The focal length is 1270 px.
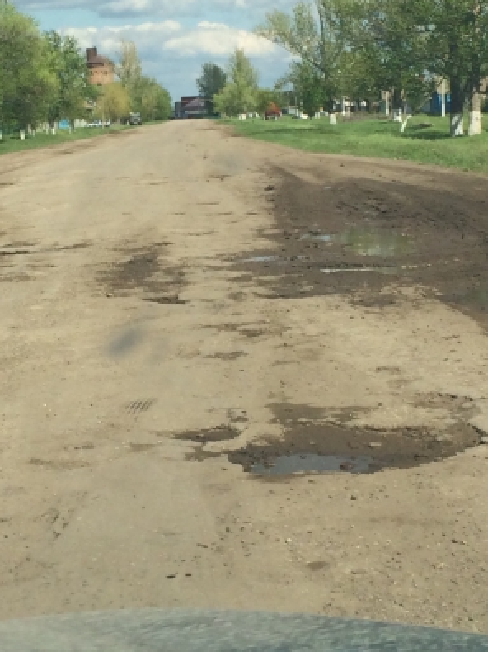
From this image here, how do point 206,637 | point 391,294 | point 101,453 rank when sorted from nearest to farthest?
point 206,637 → point 101,453 → point 391,294

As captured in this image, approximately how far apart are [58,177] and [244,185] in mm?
8576

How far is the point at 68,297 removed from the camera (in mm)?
11745

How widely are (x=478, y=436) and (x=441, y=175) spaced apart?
20112 mm

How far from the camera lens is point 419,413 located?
7.09m

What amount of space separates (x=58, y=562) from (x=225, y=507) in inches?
36.1

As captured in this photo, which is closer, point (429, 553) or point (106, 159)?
point (429, 553)

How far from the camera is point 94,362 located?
871 centimetres

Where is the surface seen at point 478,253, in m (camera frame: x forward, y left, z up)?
(13.63, -2.47, 0.77)

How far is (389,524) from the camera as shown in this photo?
5292mm

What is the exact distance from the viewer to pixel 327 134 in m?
56.6

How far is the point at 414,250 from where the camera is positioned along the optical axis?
14.2m

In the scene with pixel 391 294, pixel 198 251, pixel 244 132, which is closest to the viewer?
pixel 391 294

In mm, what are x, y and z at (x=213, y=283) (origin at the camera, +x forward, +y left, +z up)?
(12211, 293, 412)

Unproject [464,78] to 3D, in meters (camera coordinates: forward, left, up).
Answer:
(43.01, -7.35, 8.29)

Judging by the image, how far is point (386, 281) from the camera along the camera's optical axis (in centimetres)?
1200

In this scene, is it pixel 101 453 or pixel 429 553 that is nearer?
pixel 429 553

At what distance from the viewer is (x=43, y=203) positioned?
23781mm

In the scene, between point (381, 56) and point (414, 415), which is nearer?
point (414, 415)

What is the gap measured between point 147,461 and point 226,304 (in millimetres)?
4702

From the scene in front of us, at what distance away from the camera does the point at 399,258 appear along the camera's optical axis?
13.6 m

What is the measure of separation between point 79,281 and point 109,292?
998mm

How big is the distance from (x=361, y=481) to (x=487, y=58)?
37.7m
